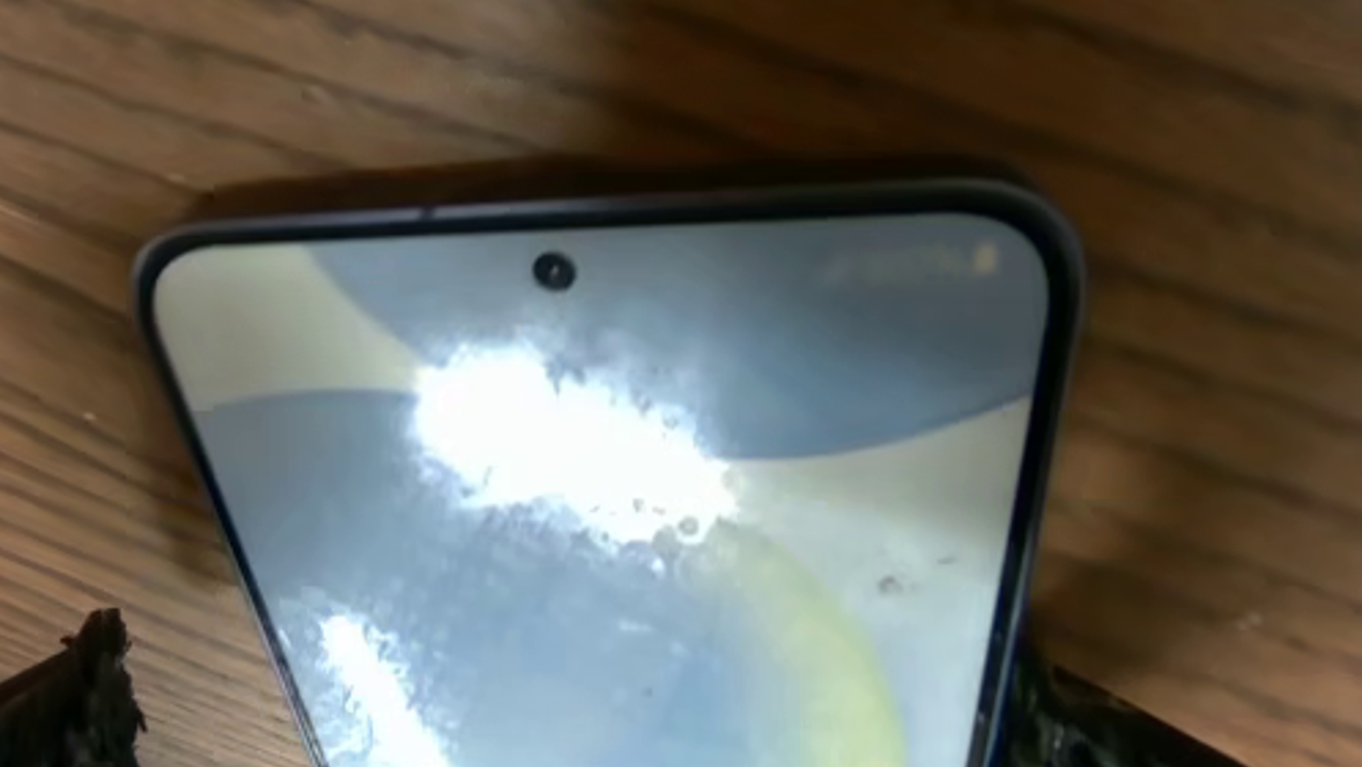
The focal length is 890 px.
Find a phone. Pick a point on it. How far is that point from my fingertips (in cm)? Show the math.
Where the fingertips would meet: at (557, 694), depth ≈ 9.5 cm
Phone: at (623, 442), depth ≈ 8.0 cm
Forward = object depth - fingertip depth = 8.0 - 9.5 = -1.5 cm
Right of the fingertips ≈ 0.6 cm
Down from the fingertips ≈ -2.8 cm
Distance = √(forward² + right² + down²) = √((-1.5)² + 0.6² + (-2.8)²) = 3.2 cm
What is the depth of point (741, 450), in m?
0.079
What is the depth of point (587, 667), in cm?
9.4
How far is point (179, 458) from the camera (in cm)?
9.5
